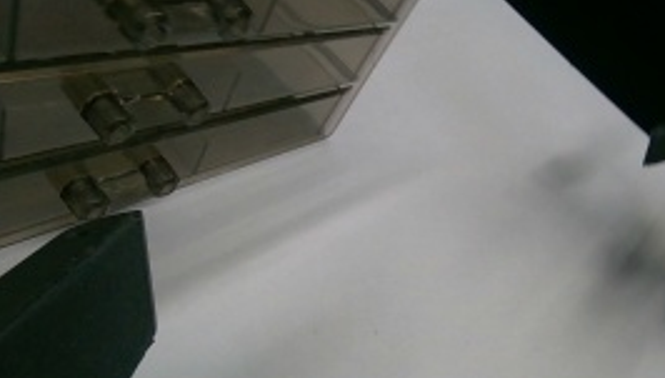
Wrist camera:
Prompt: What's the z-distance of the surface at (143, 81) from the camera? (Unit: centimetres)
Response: 15.0

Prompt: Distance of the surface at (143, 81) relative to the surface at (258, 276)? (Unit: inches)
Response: 3.4

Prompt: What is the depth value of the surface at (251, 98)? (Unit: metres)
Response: 0.198

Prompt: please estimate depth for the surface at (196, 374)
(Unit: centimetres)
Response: 17.2

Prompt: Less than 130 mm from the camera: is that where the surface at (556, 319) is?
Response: No.

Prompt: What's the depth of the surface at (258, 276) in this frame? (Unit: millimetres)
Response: 206

